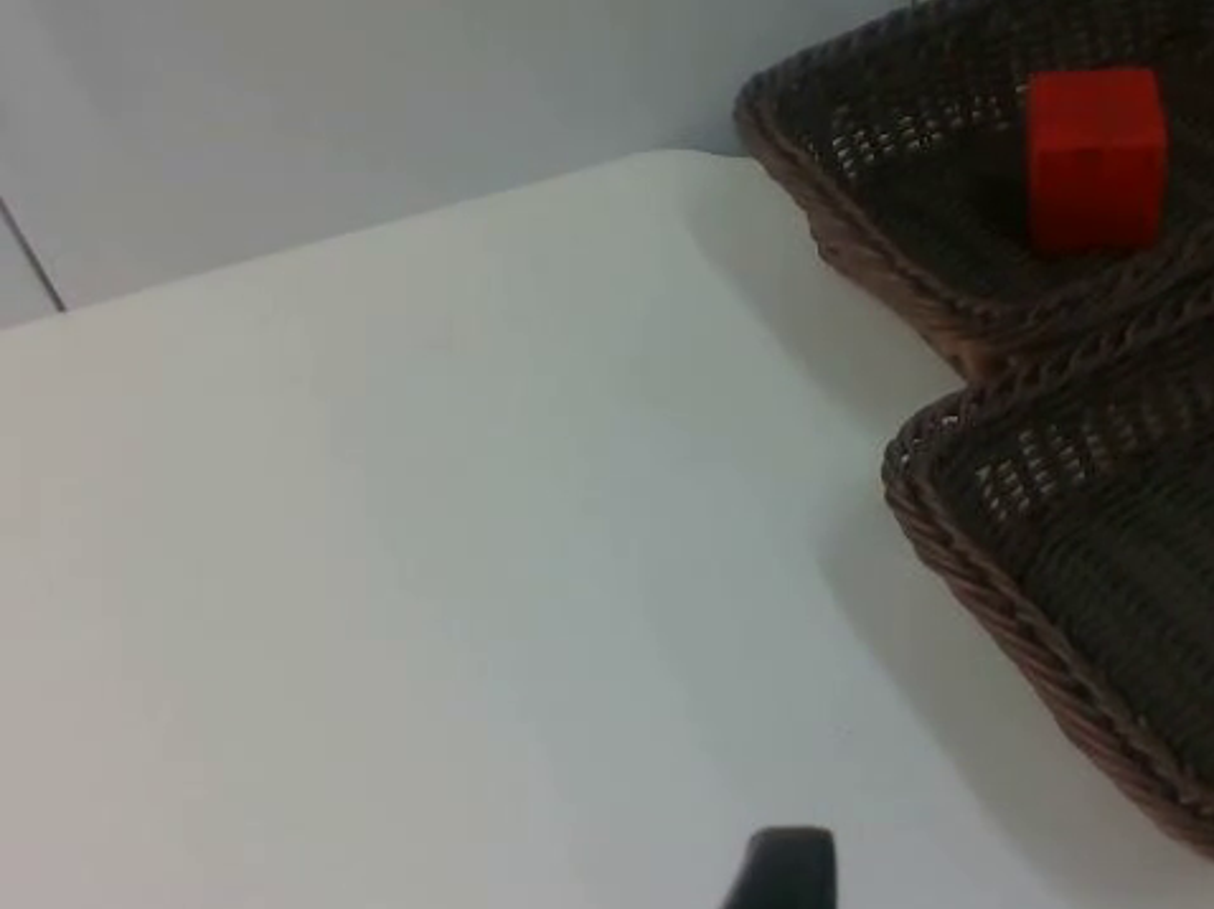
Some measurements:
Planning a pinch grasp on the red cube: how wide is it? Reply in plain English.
The width across the red cube works out to 5.1 centimeters.
